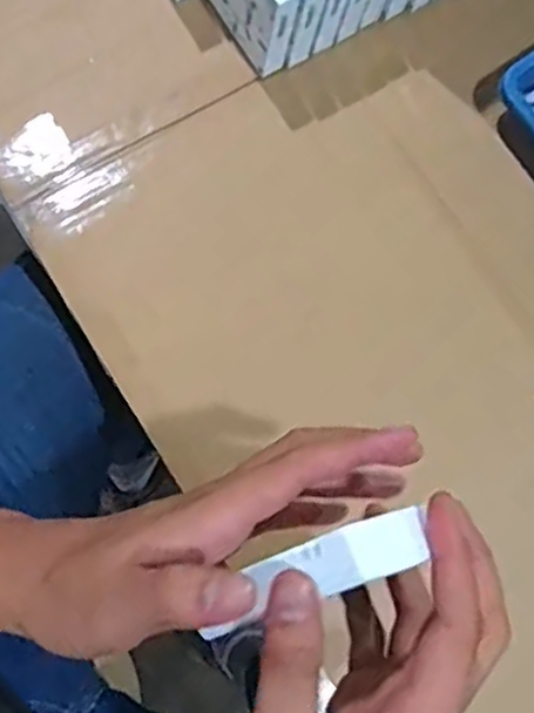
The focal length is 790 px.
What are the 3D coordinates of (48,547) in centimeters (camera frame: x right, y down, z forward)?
(-9.5, 8.2, 33.8)

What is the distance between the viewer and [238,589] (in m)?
0.27

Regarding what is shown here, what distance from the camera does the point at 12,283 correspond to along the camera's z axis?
60.4 cm

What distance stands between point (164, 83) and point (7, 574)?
0.39 metres

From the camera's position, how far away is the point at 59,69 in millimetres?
577

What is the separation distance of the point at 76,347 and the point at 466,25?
1.280 feet

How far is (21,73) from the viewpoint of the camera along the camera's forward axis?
1.885 feet

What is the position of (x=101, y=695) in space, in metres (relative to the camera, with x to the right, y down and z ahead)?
(-0.099, 0.202, 0.471)

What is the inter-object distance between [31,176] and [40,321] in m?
0.10

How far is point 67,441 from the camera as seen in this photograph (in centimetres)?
54.8

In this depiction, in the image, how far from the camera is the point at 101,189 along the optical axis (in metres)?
0.56

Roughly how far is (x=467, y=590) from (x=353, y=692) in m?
0.08

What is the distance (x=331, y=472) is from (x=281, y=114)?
1.138 feet

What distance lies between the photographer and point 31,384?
54.7 centimetres

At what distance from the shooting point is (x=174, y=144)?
0.57 metres

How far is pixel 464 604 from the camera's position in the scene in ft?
0.99

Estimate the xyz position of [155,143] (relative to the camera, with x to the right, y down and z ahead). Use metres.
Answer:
(-0.082, -0.156, 0.570)
